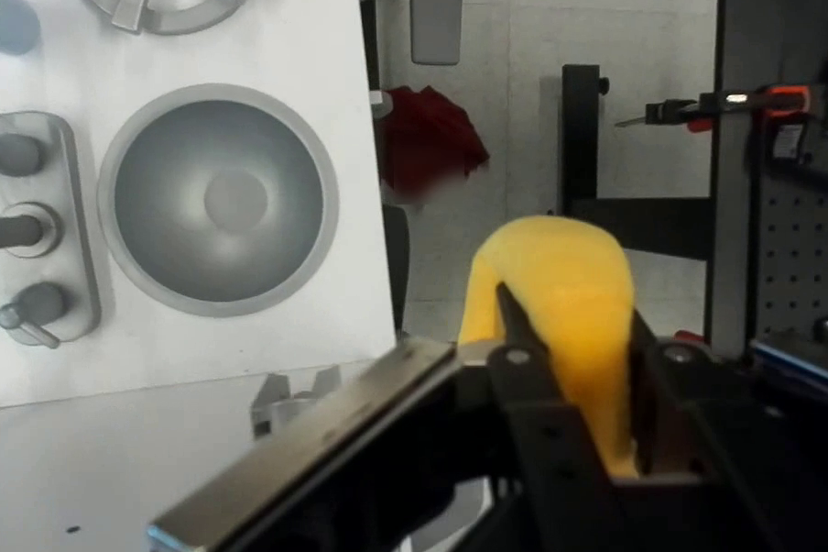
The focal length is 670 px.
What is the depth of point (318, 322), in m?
0.48
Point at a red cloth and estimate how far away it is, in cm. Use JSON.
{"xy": [433, 146], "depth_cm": 137.3}
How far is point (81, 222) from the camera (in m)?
0.45
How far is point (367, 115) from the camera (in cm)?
47.7
